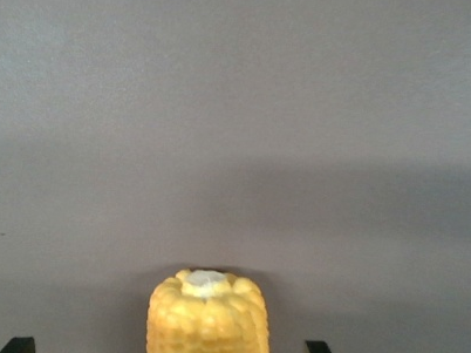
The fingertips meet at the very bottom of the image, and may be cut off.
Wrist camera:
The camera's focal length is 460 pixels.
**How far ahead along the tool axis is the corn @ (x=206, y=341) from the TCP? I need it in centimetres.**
0.7 cm

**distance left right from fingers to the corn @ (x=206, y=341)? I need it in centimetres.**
right: 1.2 cm

